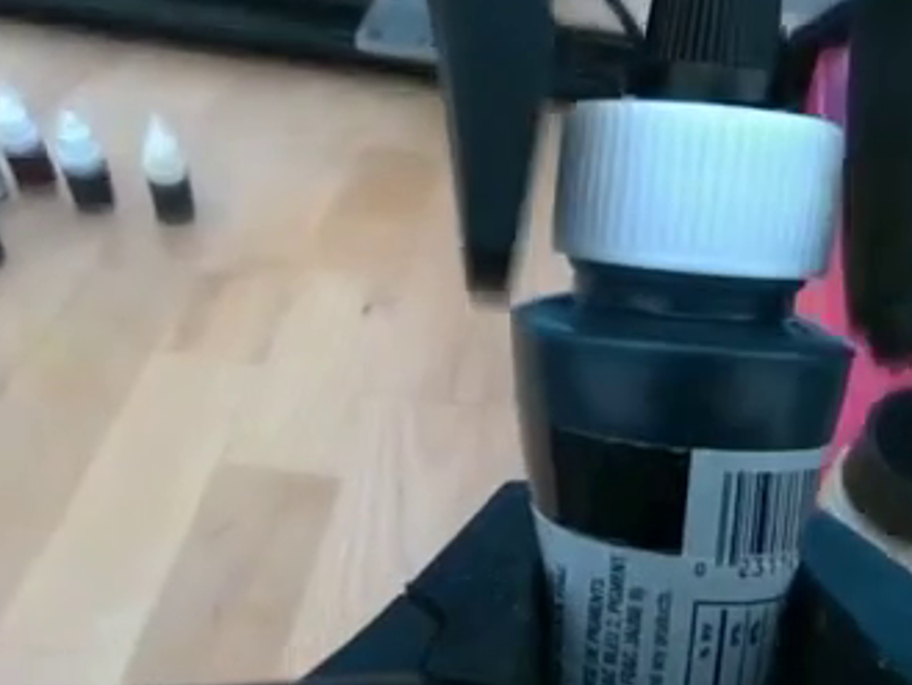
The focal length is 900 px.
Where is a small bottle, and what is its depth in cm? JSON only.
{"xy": [162, 162], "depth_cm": 41.3}
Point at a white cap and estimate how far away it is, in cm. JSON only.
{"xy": [699, 181], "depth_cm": 7.5}
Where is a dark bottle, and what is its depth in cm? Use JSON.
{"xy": [680, 384], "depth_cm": 7.4}
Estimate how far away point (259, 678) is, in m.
0.290
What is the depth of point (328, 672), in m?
0.063
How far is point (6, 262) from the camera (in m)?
0.402
